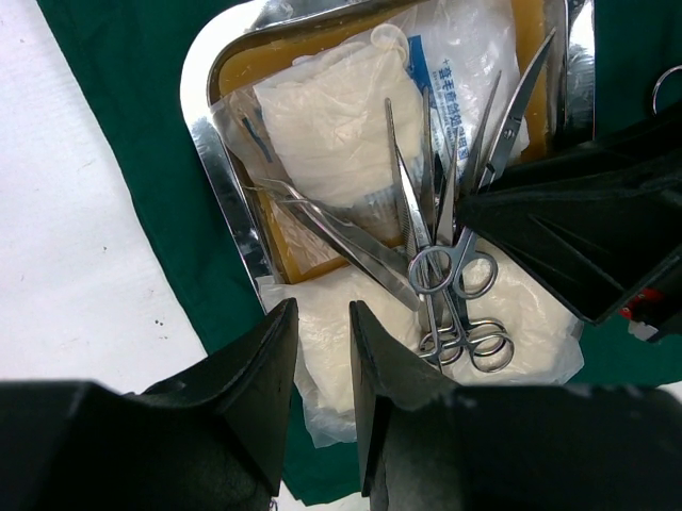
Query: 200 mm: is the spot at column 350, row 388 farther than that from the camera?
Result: yes
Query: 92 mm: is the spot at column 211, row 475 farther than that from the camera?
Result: no
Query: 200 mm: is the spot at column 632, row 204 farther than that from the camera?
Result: no
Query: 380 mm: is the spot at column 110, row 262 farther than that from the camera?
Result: no
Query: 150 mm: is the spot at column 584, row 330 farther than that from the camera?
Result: yes
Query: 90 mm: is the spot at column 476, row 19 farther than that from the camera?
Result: yes
